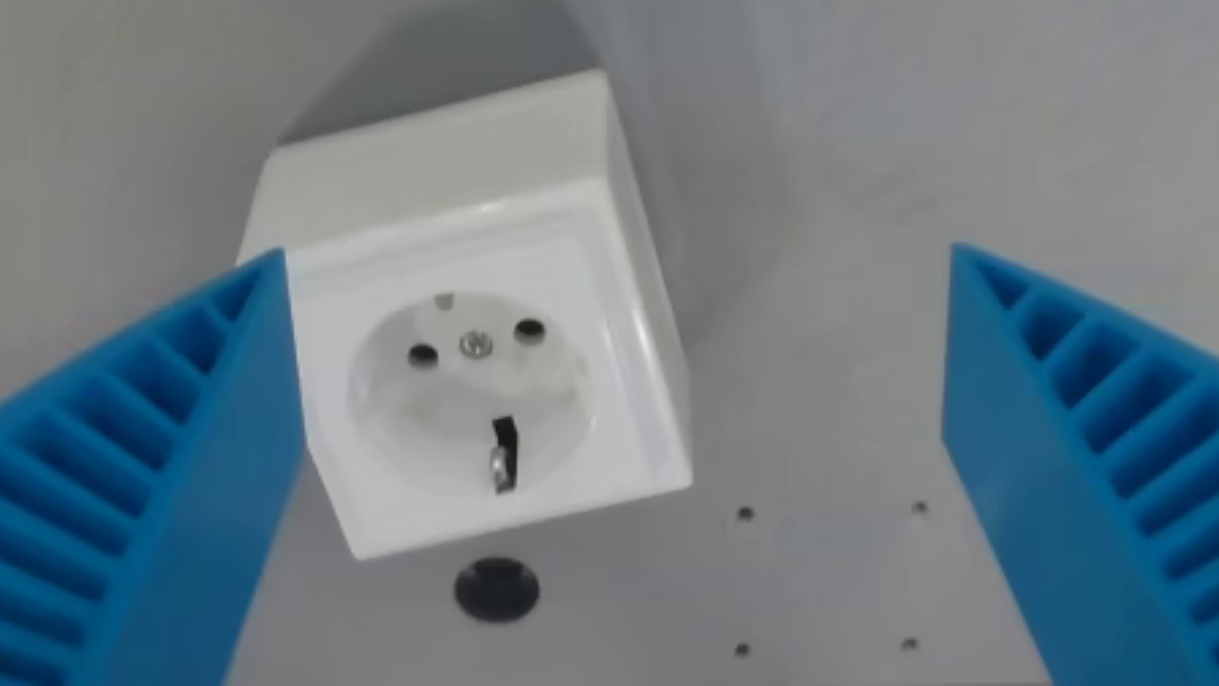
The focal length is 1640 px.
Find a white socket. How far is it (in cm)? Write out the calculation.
Pixel: (482, 308)
Endpoints: (415, 114), (516, 524)
Apparent size = √((516 - 415)² + (524 - 114)²) = 422 px
True size ≈ 7.3 cm
Distance from the camera = focal length · true size / apparent size = 1640 · 7.3 / 422 = 28.4 cm
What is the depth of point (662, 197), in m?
0.302
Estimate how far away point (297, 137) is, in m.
0.296
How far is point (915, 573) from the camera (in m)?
0.344
